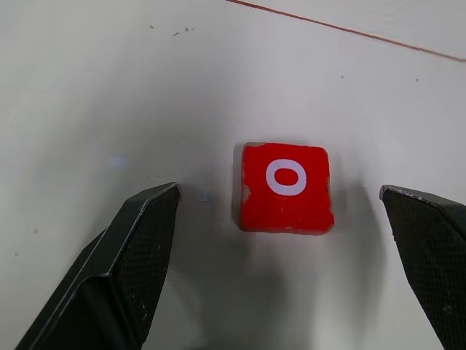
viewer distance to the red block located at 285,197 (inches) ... 3.9
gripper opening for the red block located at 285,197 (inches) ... 1.2
